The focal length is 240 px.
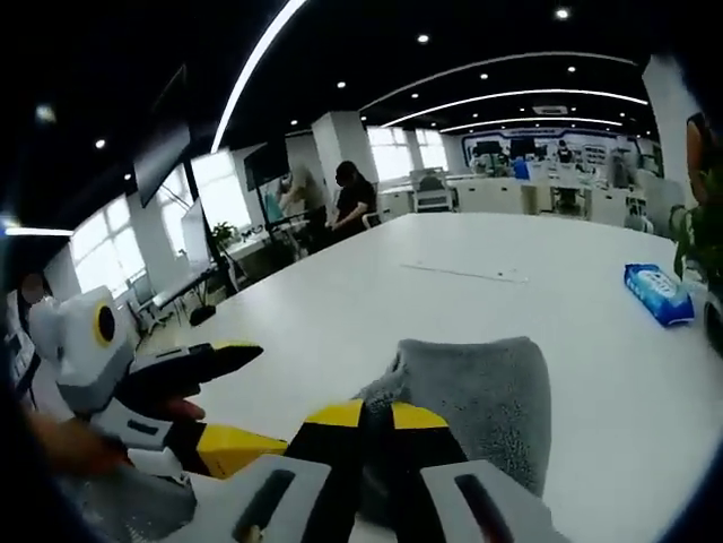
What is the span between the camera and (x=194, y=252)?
0.71 metres

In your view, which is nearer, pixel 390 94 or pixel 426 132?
pixel 390 94

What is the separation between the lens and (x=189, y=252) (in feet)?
2.48

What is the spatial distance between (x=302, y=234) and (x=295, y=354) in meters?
2.01

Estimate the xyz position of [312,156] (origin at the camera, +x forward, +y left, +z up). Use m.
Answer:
(4.008, 1.168, 2.573)

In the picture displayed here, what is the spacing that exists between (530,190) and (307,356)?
293.2 cm

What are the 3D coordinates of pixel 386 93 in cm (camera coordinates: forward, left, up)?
(307.6, -24.5, 337.3)

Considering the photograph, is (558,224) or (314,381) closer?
(314,381)

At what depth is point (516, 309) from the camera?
0.31 metres

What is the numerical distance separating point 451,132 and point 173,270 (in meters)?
7.12

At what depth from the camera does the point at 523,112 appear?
150.00 inches

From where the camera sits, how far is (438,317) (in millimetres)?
347

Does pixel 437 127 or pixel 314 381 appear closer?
pixel 314 381

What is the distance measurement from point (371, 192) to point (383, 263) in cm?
164.3

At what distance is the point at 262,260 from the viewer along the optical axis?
205.2cm

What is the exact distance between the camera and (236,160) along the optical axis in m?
3.38

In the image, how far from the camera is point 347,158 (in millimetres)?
3441
